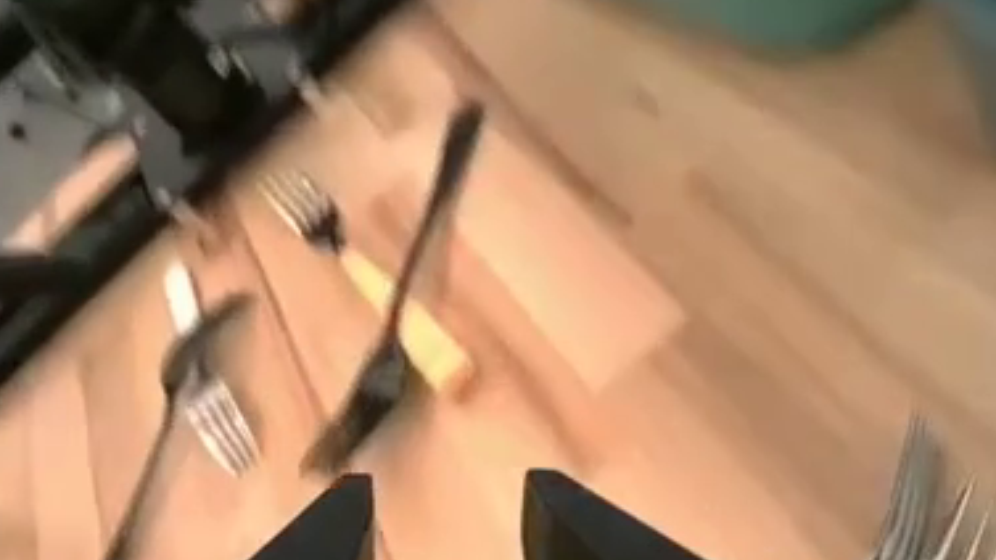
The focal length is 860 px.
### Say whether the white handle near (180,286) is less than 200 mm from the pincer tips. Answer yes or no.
No

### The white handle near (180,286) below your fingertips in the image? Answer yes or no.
No

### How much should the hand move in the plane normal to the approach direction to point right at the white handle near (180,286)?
Left 124 mm and down 84 mm

